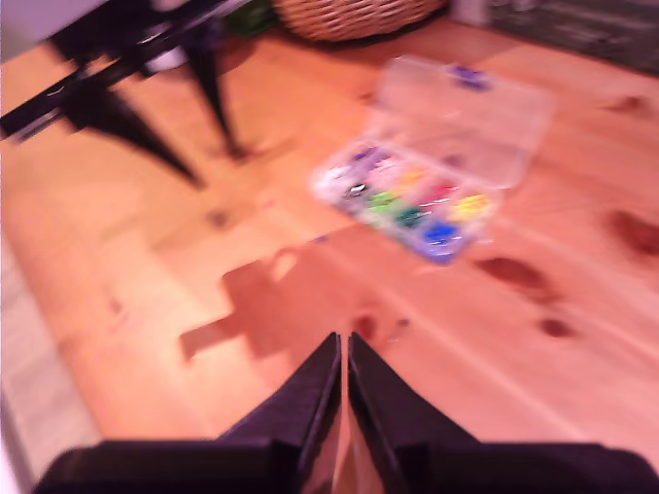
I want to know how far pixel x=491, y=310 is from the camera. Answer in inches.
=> 10.4 inches or so.
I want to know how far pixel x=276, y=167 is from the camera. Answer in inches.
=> 15.5 inches or so.
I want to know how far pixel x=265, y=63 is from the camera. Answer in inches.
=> 20.7 inches or so.
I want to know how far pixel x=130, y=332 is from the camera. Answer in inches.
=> 12.0 inches or so.
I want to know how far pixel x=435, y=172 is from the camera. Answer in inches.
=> 13.0 inches or so.
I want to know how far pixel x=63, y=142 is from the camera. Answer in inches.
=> 19.6 inches or so.
